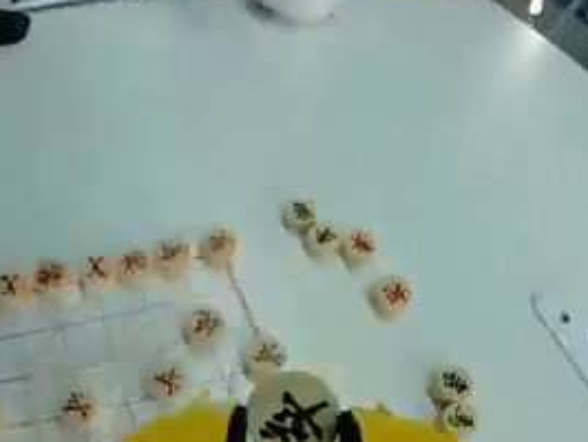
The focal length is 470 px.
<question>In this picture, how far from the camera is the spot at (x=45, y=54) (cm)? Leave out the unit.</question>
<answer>46.8</answer>
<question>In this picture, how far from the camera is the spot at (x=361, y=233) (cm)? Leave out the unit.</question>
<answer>35.7</answer>
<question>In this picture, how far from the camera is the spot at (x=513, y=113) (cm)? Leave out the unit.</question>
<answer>57.1</answer>
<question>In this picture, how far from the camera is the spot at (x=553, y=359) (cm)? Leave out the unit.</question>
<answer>31.9</answer>
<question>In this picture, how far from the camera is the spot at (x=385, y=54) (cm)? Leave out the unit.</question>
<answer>60.6</answer>
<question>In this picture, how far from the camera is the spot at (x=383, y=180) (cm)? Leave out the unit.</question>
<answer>42.3</answer>
